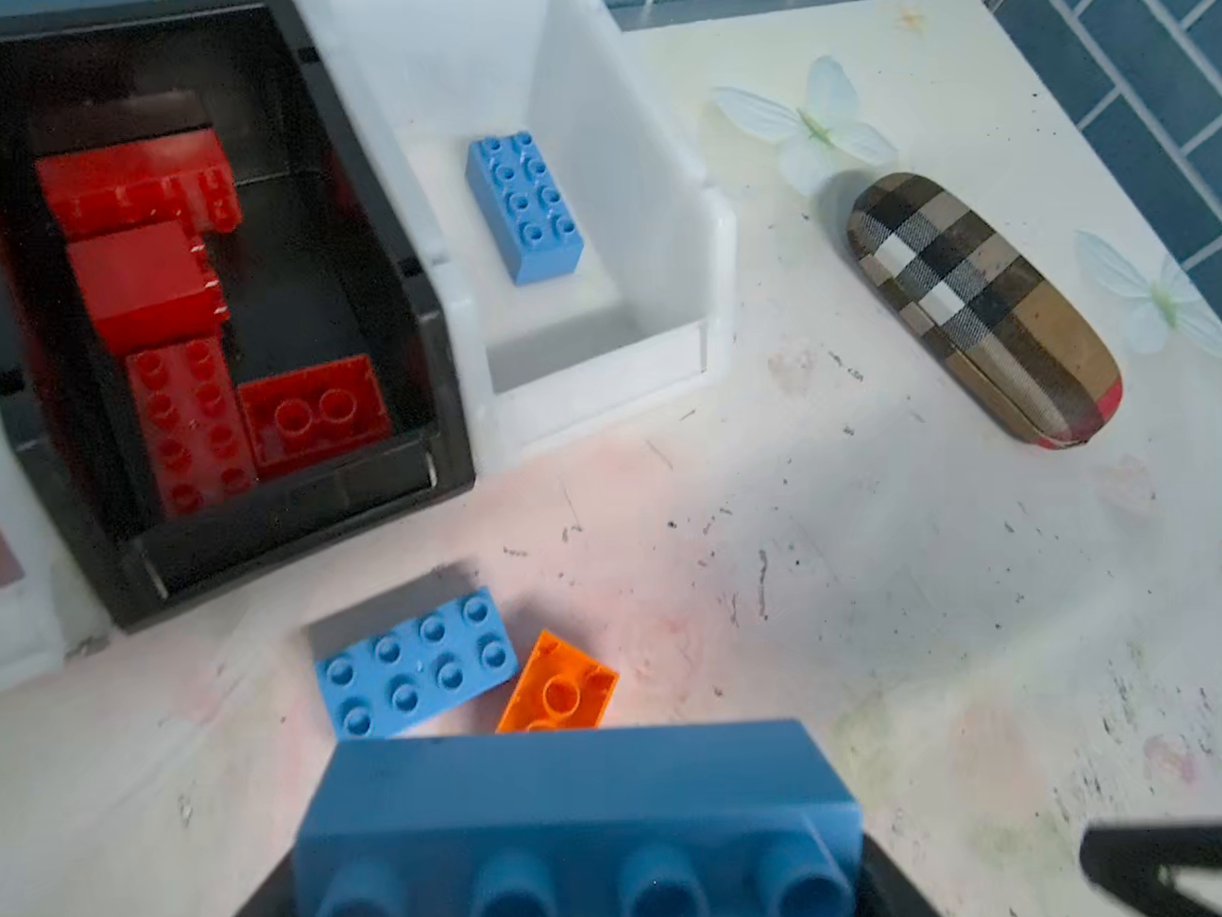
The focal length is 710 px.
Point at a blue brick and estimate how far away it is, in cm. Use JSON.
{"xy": [410, 672], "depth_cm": 24.0}
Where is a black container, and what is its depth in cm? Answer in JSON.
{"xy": [29, 89], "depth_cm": 24.1}
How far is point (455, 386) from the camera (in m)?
0.239
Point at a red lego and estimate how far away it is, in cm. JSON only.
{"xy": [149, 283], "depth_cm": 25.4}
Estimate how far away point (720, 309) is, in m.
0.288
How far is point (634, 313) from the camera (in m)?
0.340
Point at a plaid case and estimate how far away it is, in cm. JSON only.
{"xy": [961, 287], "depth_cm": 35.2}
